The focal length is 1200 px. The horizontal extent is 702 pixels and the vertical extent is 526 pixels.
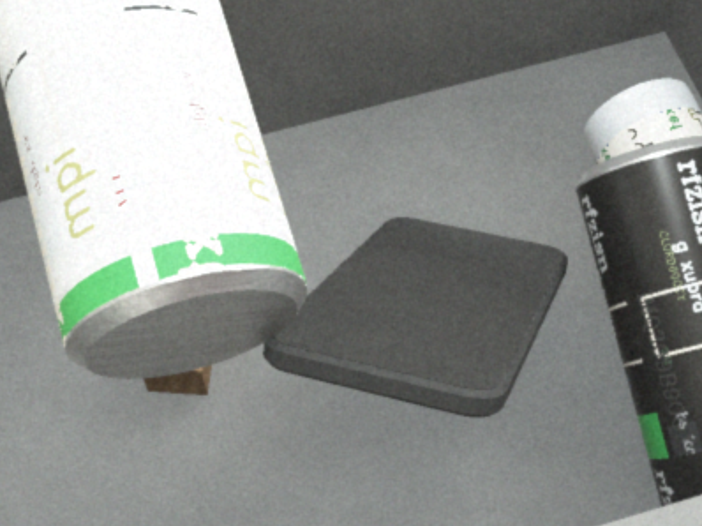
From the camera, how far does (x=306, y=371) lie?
13.16 inches

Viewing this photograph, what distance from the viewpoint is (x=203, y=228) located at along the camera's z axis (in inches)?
11.60

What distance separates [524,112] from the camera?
53.5 centimetres

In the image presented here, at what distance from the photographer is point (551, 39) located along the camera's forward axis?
535mm

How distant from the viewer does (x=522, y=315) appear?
38.0 cm

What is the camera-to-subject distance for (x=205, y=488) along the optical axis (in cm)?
45.0

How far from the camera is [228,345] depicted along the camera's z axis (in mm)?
332

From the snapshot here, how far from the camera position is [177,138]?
0.303 m
